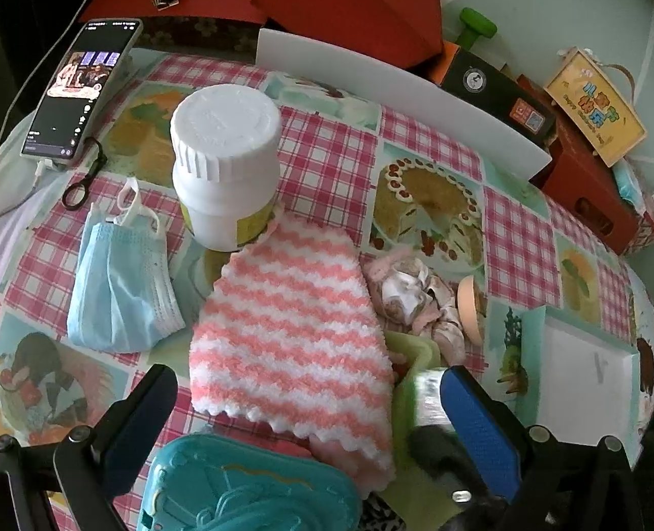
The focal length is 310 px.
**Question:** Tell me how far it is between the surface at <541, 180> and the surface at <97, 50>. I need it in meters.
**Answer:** Roughly 0.601 meters in a straight line.

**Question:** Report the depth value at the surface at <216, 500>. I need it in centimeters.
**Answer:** 7.8 centimeters or so.

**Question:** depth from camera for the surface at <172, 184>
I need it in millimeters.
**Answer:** The camera is 209 millimeters from the surface at <172, 184>.

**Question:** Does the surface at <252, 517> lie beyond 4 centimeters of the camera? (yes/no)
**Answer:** yes

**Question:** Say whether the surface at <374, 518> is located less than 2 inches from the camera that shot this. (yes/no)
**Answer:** no

